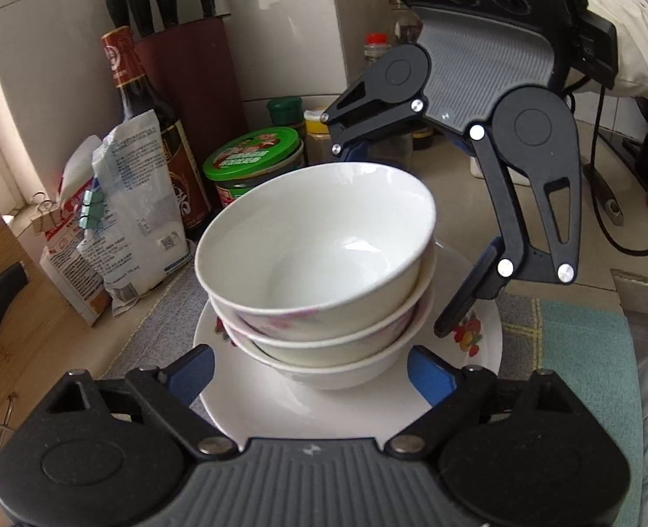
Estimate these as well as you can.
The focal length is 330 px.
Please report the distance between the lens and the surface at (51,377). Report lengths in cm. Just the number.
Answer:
21.8
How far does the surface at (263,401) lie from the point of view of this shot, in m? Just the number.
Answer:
0.177
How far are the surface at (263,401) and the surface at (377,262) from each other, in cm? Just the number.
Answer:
10.3
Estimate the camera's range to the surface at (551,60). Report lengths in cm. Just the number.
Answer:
9.8
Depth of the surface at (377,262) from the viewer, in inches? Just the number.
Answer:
6.3
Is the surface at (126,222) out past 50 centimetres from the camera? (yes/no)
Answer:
No.
